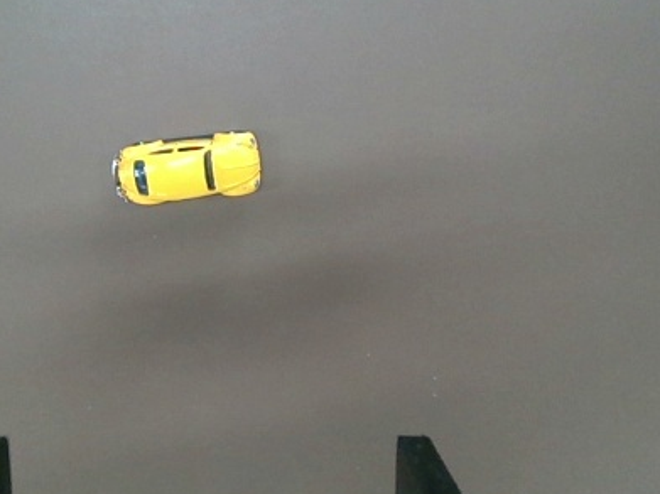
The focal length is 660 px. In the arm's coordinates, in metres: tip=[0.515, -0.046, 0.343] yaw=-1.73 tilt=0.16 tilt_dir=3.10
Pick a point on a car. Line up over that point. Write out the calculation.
Car: pixel (186, 167)
Going straight down, the gripper lands at: (223, 178)
Gap right in the image ≈ -0.026 m
Gap up in the image ≈ 0.009 m
Image right, in the arm's axes = (cos(yaw), sin(yaw)) = (cos(-1.73), sin(-1.73)) = (-0.159, -0.987)
Image up, in the arm's axes = (-sin(yaw), cos(yaw)) = (0.987, -0.159)
Move = gap right · image right + gap up · image up = -0.026 · (-0.159, -0.987) + 0.009 · (0.987, -0.159) = (0.013, 0.024) m
New position = tip + move = (0.515, -0.046) + (0.013, 0.024) = (0.528, -0.022) m
Length of the move = √(0.013² + 0.024²) = 0.027 m
Lined up before moving (within 0.02 m)? 0.027 ≥ 0.02, so no
